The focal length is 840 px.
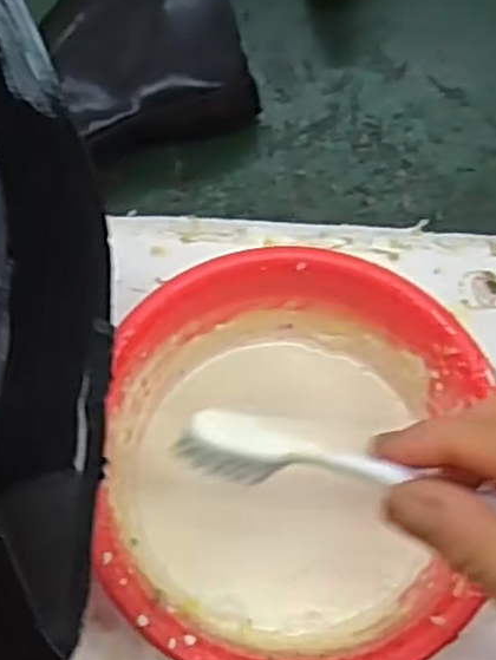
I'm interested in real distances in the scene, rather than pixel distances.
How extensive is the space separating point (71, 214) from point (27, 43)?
0.059m

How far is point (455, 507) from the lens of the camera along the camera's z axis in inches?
9.89

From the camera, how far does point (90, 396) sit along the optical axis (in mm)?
281

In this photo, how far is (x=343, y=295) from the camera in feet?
1.342

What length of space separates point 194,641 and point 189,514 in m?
0.084

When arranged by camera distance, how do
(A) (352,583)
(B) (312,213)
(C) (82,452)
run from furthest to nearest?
1. (B) (312,213)
2. (A) (352,583)
3. (C) (82,452)

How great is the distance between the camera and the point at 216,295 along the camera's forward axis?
40.5 cm

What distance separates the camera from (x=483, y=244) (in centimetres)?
49.1

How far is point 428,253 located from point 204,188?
0.490 ft

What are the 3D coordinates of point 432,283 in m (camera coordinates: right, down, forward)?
(0.102, -0.026, 0.475)

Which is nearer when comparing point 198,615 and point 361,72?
point 198,615

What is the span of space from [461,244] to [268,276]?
0.145 m

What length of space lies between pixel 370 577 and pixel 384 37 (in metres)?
0.361

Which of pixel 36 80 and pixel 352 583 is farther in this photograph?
pixel 352 583

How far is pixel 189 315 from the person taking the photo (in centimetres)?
40.6

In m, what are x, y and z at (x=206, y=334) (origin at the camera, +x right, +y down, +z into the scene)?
(-0.022, 0.002, 0.433)

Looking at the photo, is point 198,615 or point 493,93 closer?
point 198,615

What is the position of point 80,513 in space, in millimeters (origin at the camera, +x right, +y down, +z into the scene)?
(-53, 58, 264)

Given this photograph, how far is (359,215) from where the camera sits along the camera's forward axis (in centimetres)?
52.8

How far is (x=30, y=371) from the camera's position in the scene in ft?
0.913

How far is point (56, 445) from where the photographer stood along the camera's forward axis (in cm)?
27.2

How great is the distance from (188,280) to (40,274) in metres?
0.117

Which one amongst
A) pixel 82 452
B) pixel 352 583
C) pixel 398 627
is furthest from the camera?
pixel 352 583
